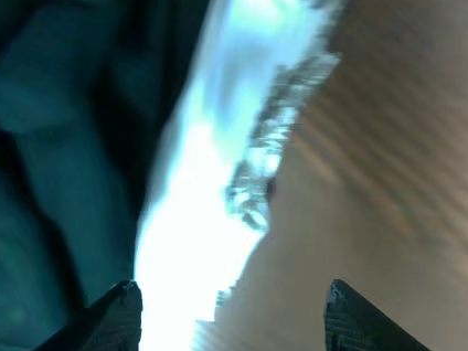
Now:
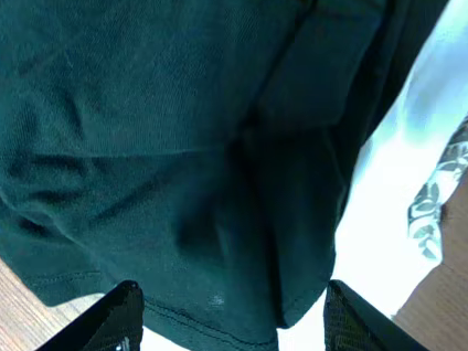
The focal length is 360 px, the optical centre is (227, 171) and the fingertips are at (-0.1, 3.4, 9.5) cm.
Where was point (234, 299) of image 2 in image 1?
[36, 311]
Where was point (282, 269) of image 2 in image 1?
[79, 270]
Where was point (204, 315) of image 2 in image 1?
[8, 334]
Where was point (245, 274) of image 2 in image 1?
[39, 280]
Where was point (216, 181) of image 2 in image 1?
out of view
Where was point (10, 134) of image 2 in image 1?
out of view
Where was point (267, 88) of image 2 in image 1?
out of view
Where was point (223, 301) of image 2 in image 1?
[23, 316]
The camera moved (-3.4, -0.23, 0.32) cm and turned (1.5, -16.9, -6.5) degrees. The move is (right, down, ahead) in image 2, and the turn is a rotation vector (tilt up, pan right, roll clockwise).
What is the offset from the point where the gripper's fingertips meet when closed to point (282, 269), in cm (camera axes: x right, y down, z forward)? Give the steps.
Same point in image 1: (79, 270)
Lens distortion: small
With the camera's turn undone = (79, 270) rotated by (-1.5, 16.9, 6.5) degrees = (182, 262)
Disparity in x = 182 - 282 = -100 px
Pixels from centre = 182 - 227 = -45 px
Depth = (focal length · move right - pixels from centre · move ahead) / disparity = (360 · (-3.4) - (-45) · 0.32) / (-100) = (-1224 - (-14.4)) / (-100) = -1209.6 / (-100) = 12.1 cm
Right of the camera = (x - centre x) · depth / focal length = (282 - 227) · 12.1 / 360 = 1.8 cm
Down from the camera = (y - centre y) · depth / focal length = (269 - 171) · 12.1 / 360 = 3.3 cm
From the fingertips = (right, down, depth) - fingertips = (1.8, 3.3, 12.1) - (-0.1, 3.4, 9.5) = (1.9, -0.1, 2.6) cm
Between the fingers? no
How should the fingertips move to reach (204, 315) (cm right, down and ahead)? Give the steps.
Same point in image 1: (8, 334)
Lens distortion: small
With the camera's turn undone = (8, 334) rotated by (-1.5, 16.9, 6.5) degrees = (118, 307)
Disparity in x = 118 - 204 = -86 px
Pixels from centre = 118 - 227 = -109 px
Depth = (focal length · move right - pixels from centre · move ahead) / disparity = (360 · (-3.4) - (-109) · 0.32) / (-86) = (-1224 - (-34.88)) / (-86) = -1189.12 / (-86) = 13.8 cm
Right of the camera = (x - centre x) · depth / focal length = (204 - 227) · 13.8 / 360 = -0.9 cm
Down from the camera = (y - centre y) · depth / focal length = (315 - 171) · 13.8 / 360 = 5.5 cm
From the fingertips = (right, down, depth) - fingertips = (-0.9, 5.5, 13.8) - (-0.1, 3.4, 9.5) = (-0.8, 2.1, 4.3) cm
Between the fingers? no
